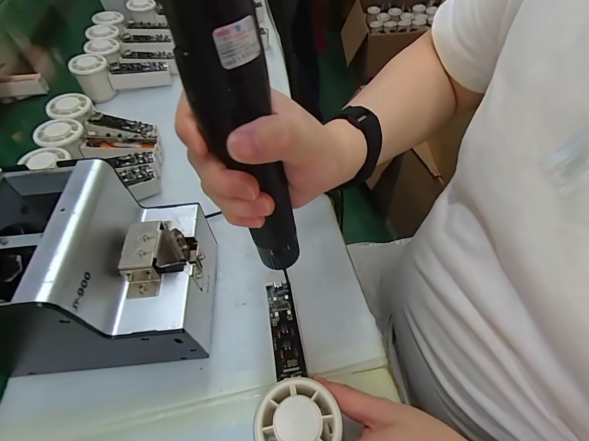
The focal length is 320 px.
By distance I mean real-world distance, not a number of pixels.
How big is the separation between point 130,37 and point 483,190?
2.207ft

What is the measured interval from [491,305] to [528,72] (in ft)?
0.508

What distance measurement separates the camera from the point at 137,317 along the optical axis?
24.2cm

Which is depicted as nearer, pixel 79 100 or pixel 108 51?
pixel 79 100

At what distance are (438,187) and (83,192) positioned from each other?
85.1cm

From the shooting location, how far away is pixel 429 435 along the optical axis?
20.8cm

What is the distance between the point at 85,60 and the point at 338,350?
1.929 feet

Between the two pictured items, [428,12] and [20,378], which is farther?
[428,12]

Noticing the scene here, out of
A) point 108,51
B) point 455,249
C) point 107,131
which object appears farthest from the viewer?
point 108,51

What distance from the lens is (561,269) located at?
0.187 metres

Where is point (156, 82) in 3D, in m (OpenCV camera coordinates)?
(-0.244, -0.244, 0.570)

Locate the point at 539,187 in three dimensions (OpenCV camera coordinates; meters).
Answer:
(0.149, -0.020, 0.197)

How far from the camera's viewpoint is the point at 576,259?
7.11 inches

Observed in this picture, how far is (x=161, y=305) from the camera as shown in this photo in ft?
0.814

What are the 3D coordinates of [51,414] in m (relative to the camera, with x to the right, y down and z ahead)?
(-0.206, 0.164, 0.273)

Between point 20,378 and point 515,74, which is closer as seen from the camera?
point 515,74

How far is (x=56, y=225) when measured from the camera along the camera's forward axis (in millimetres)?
216

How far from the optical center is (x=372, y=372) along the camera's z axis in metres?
0.283

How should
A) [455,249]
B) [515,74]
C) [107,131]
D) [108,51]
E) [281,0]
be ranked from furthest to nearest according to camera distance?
[281,0], [108,51], [107,131], [455,249], [515,74]

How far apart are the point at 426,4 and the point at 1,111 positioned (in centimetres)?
173.4

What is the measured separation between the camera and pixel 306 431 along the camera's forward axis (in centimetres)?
20.2

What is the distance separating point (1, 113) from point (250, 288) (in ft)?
2.174

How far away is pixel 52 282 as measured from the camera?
0.191 m
